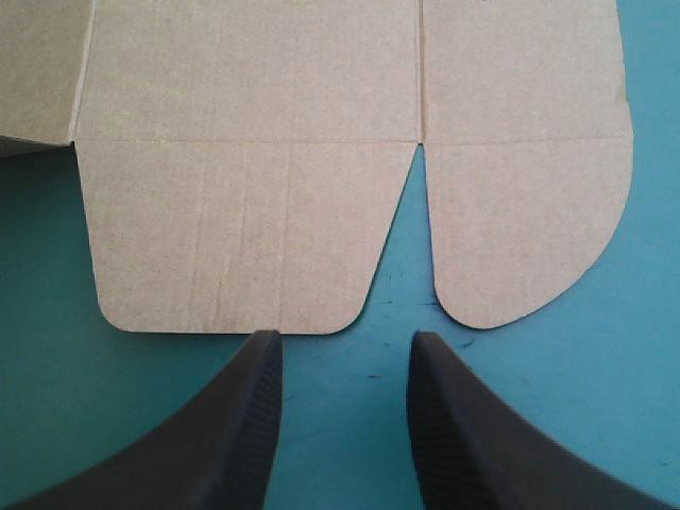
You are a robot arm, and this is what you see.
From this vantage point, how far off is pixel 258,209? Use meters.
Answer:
0.268
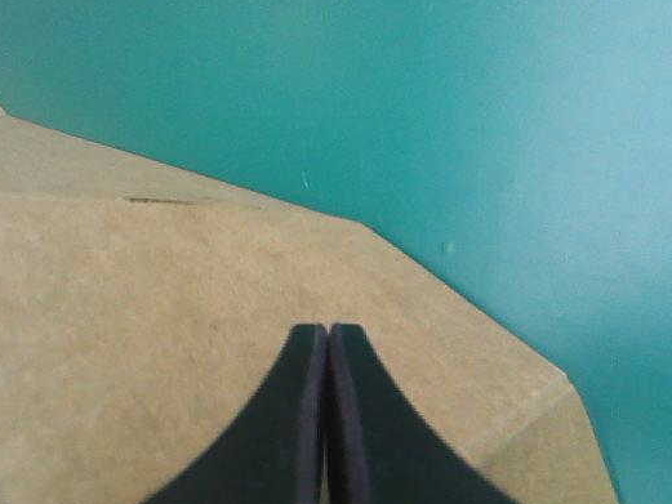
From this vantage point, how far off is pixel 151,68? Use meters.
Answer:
0.355
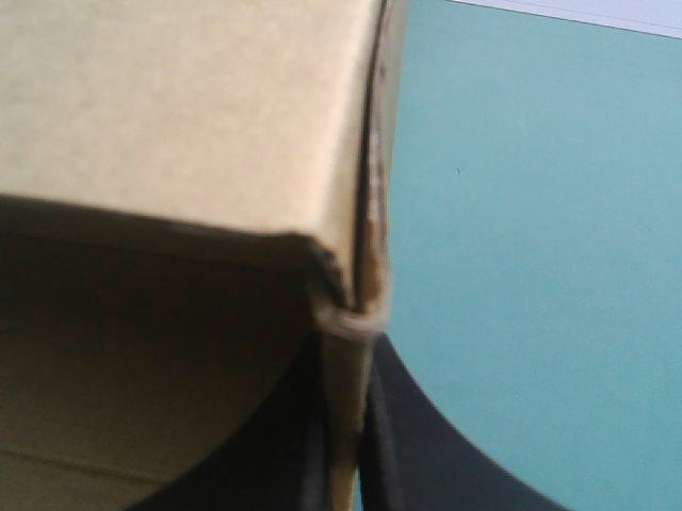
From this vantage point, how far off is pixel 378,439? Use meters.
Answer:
0.077
